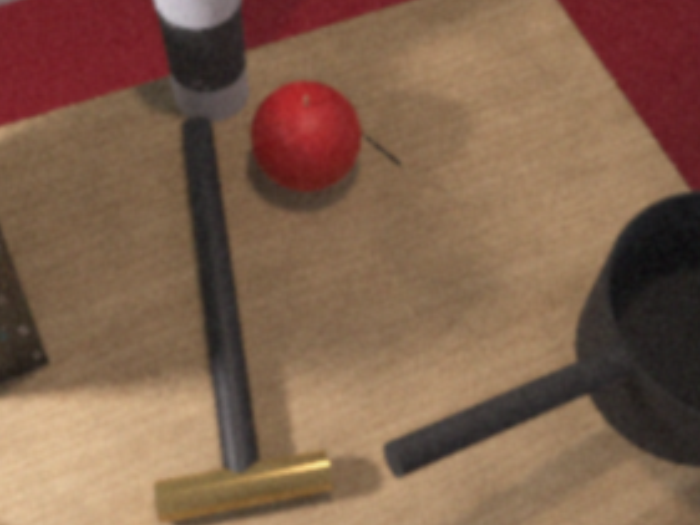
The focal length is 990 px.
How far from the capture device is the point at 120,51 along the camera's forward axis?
1.78m

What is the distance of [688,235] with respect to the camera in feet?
2.36

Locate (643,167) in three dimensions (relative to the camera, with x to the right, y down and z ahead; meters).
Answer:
(0.239, -0.077, 0.791)

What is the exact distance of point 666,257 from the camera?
2.459 feet

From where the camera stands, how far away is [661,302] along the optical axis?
73.2 cm

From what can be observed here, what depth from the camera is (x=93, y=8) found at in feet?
5.99

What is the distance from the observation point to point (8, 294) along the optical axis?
60.6cm

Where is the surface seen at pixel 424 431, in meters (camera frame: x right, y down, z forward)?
(0.042, 0.095, 0.562)

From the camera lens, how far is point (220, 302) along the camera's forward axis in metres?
0.70

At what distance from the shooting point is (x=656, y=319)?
28.56 inches

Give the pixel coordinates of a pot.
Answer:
(698, 329)
